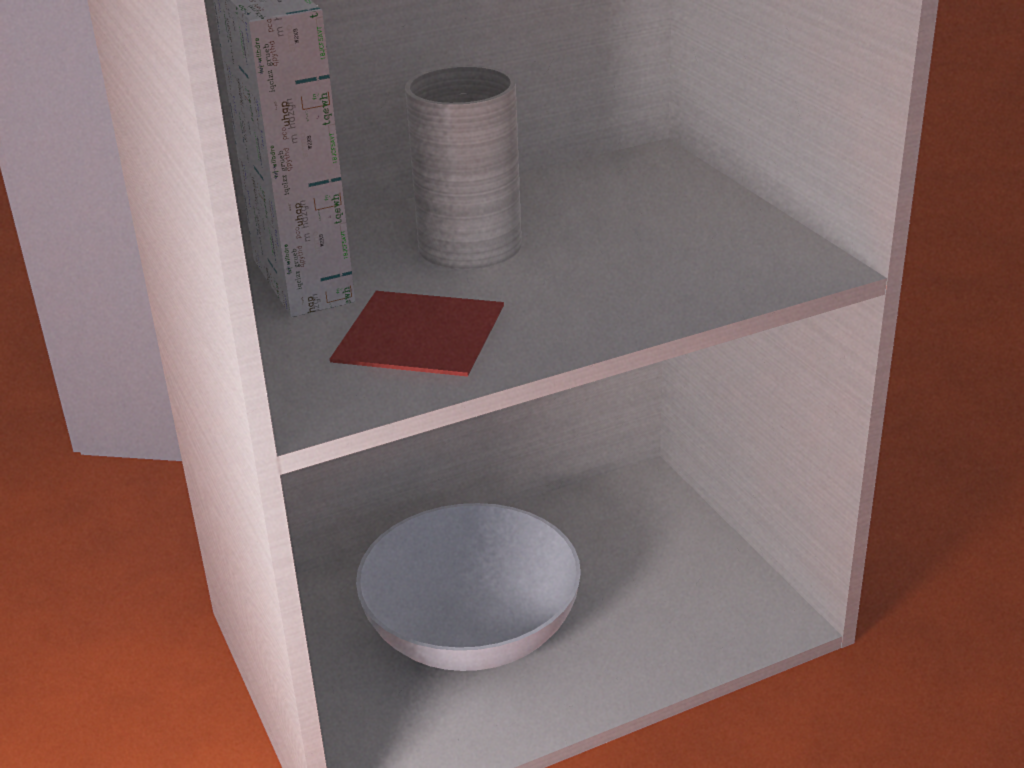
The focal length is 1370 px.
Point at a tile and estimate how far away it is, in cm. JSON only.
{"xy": [419, 333], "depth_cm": 79.0}
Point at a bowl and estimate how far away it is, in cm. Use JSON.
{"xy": [468, 585], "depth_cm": 104.2}
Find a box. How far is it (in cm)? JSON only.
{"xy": [287, 148], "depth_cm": 76.3}
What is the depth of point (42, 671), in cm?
100.4
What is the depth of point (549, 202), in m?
0.939
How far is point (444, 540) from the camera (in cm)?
105.0
